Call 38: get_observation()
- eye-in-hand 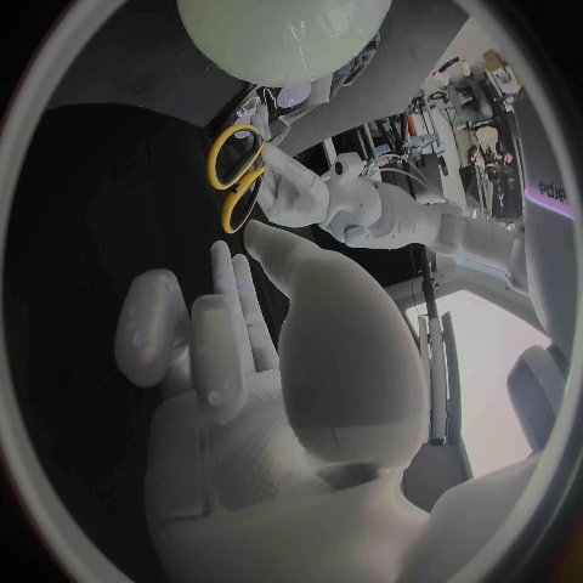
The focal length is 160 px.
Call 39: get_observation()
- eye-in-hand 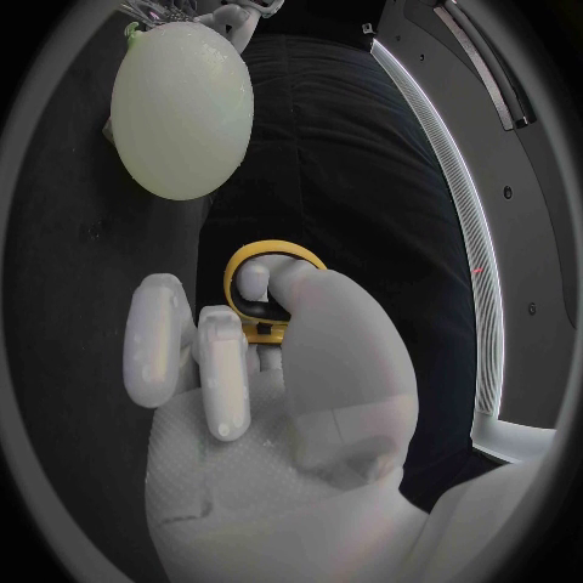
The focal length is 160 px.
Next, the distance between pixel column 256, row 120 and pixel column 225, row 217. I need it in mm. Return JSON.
{"value_mm": 585}
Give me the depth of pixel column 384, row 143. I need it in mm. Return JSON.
{"value_mm": 896}
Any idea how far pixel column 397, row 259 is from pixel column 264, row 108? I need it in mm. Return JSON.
{"value_mm": 1107}
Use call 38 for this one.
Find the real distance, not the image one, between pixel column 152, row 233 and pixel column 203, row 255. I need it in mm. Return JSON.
{"value_mm": 224}
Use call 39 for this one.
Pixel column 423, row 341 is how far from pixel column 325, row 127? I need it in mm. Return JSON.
{"value_mm": 1188}
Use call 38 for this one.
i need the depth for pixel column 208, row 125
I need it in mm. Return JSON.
{"value_mm": 268}
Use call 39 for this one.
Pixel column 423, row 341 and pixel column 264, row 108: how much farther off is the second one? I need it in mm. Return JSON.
{"value_mm": 121}
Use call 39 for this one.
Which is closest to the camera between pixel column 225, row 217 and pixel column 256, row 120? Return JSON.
{"value": "pixel column 225, row 217"}
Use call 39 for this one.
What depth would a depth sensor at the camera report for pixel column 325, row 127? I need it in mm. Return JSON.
{"value_mm": 846}
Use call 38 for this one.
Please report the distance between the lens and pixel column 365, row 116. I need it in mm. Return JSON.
{"value_mm": 405}
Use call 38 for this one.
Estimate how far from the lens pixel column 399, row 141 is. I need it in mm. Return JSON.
{"value_mm": 533}
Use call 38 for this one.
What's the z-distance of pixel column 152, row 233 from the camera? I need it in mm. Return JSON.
{"value_mm": 402}
